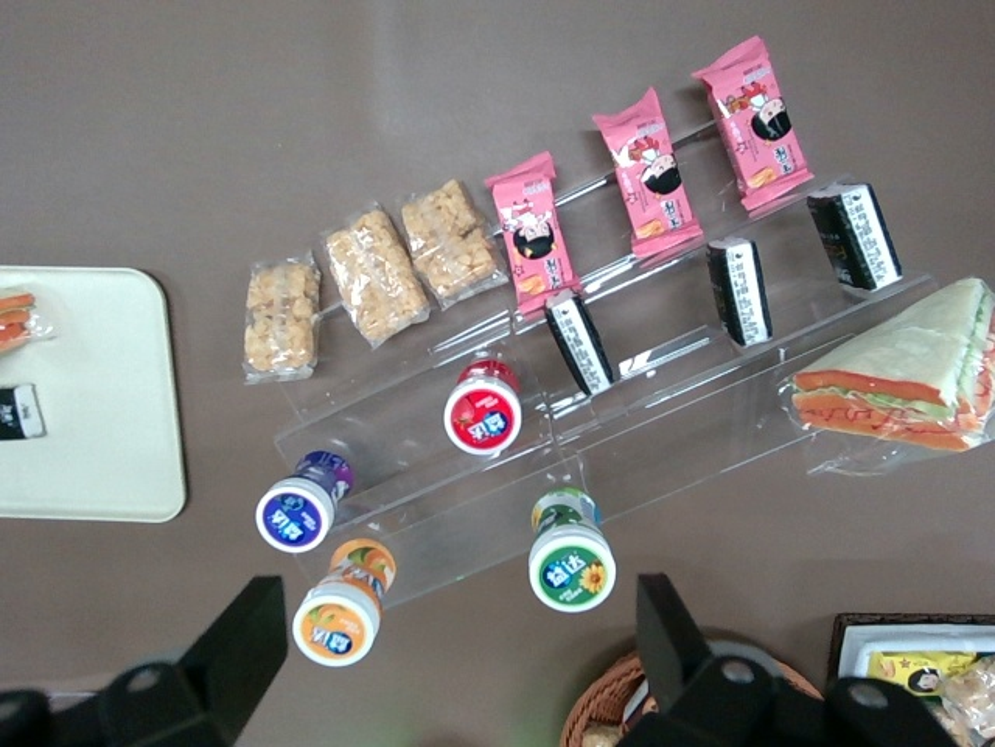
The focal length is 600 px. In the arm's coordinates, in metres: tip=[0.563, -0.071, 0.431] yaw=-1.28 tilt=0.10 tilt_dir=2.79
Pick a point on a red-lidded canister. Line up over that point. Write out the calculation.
Red-lidded canister: pixel (482, 419)
Spot straight below the gripper: (522, 337)
Gap right in the picture ≈ -0.023 m
Gap up in the picture ≈ -0.035 m
Picture right, in the arm's axes = (cos(yaw), sin(yaw)) = (cos(-1.28), sin(-1.28)) = (0.287, -0.958)
Picture up, in the arm's axes = (-sin(yaw), cos(yaw)) = (0.958, 0.287)
Move = gap right × picture right + gap up × picture up = -0.023 × (0.287, -0.958) + (-0.035) × (0.958, 0.287) = (-0.040, 0.012) m
Goal = tip + move = (0.563, -0.071) + (-0.040, 0.012) = (0.523, -0.059) m
Distance to move = √((-0.040)² + 0.012²) = 0.042 m
Lined up before the move (within 0.02 m)? 0.042 ≥ 0.02, so no
